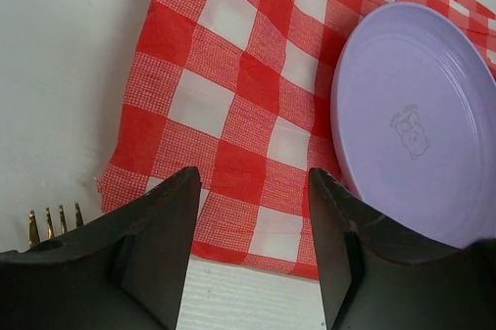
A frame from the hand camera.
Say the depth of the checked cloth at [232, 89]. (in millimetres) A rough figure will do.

209

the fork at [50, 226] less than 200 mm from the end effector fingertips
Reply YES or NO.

YES

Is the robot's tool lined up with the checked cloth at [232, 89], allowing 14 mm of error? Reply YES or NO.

NO

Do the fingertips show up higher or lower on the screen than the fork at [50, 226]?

higher

